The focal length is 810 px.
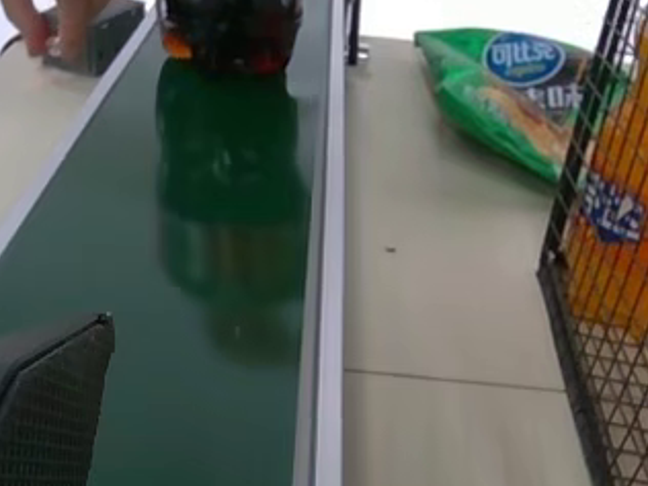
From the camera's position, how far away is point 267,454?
6.31 inches

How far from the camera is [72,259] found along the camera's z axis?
0.210 metres

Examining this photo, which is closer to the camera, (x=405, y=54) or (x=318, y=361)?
(x=318, y=361)

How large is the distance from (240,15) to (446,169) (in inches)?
6.21

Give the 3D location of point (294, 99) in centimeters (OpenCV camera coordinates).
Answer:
(-1.2, -5.6, 31.7)

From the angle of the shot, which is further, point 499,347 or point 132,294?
point 499,347

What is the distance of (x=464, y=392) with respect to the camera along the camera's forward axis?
28.6 cm

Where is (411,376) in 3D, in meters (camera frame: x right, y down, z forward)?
(0.031, 0.048, 0.290)

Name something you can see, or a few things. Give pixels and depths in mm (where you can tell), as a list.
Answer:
- green packet [517,93]: 475 mm
- belt [171,380]

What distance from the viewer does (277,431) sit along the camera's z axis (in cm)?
16.6

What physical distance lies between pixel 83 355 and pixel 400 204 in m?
0.312

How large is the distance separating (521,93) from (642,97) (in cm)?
21.6

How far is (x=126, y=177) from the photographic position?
0.251 m

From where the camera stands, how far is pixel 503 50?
1.673 feet

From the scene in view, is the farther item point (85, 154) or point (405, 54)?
point (405, 54)

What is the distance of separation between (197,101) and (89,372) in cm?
22.5

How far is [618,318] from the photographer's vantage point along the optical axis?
12.35 inches

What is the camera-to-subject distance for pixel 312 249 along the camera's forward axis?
8.93 inches
